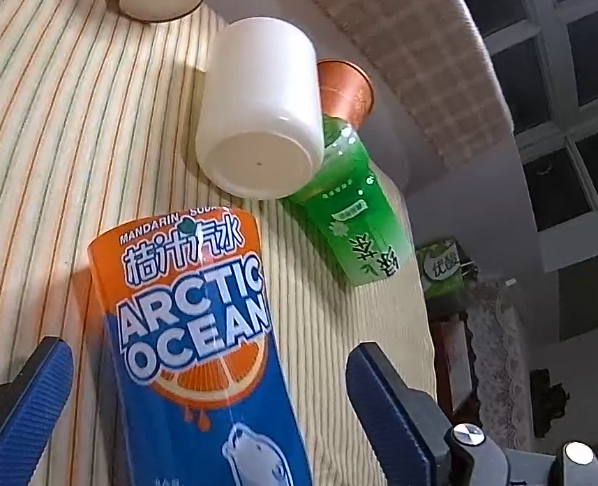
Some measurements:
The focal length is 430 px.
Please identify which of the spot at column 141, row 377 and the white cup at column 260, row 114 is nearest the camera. spot at column 141, row 377
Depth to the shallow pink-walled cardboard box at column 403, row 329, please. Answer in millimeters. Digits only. Not in view
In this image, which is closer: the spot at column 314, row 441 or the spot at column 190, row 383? spot at column 190, row 383
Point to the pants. Not visible
